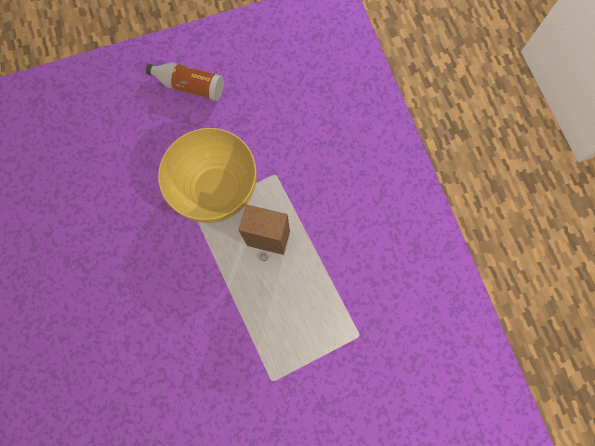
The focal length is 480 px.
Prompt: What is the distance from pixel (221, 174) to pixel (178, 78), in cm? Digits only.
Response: 27.5

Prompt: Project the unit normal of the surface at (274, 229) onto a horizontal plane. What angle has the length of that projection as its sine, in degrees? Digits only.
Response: 0

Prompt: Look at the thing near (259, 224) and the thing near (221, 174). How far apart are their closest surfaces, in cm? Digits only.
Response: 2.1

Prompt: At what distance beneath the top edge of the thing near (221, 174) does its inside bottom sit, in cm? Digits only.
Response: 10.9

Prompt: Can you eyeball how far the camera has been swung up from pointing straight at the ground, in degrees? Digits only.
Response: 15

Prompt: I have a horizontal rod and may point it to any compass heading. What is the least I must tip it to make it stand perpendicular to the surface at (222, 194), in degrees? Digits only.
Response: 90

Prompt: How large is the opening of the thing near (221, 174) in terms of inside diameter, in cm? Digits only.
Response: 22.4

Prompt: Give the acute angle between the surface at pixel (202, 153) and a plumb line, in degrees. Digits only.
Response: 40

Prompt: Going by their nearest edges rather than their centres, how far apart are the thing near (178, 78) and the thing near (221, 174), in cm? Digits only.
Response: 13.1

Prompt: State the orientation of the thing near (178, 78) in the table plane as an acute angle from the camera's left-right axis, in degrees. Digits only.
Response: 17

